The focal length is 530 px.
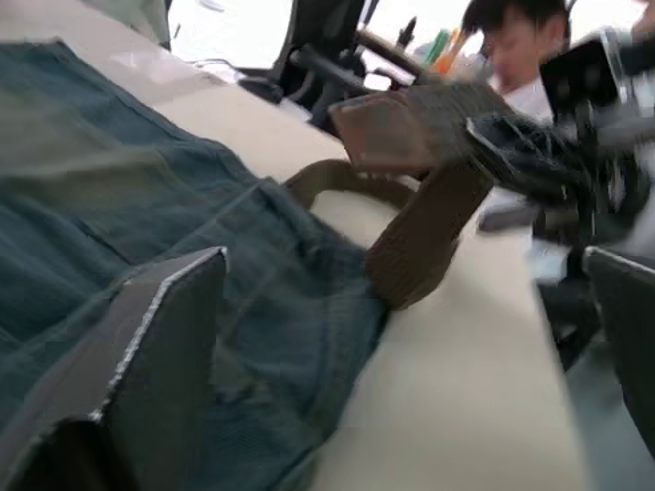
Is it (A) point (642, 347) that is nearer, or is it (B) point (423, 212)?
(A) point (642, 347)

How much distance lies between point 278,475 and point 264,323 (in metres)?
0.078

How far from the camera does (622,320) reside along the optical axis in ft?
0.286

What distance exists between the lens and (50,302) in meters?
0.216

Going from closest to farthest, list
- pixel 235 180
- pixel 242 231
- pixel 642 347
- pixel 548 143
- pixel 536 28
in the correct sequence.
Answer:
pixel 642 347
pixel 548 143
pixel 242 231
pixel 235 180
pixel 536 28

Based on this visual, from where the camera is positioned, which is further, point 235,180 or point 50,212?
point 235,180

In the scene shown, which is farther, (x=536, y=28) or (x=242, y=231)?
(x=536, y=28)

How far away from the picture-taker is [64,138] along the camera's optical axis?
1.134 ft

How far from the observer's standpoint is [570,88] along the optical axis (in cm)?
28.5

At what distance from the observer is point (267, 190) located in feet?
1.084

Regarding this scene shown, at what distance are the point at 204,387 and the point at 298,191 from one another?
31.8 cm

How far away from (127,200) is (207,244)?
8.4 cm

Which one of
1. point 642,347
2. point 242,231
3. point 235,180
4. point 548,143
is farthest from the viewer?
point 235,180

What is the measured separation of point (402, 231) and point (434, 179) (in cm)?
3.9

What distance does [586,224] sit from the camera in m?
0.246

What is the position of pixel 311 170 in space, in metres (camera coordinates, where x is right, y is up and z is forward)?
(-0.013, 0.062, 0.436)

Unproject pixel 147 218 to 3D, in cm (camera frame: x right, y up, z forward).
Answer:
(-10.2, 1.6, 30.8)

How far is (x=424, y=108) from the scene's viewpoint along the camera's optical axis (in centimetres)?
21.3

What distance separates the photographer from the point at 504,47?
92.4 centimetres

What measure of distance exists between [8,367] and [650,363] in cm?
17.7

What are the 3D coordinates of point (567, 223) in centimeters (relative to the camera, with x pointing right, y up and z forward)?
(11.9, 1.1, 25.3)

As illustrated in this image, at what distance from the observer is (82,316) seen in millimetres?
182

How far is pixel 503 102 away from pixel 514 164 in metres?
0.042
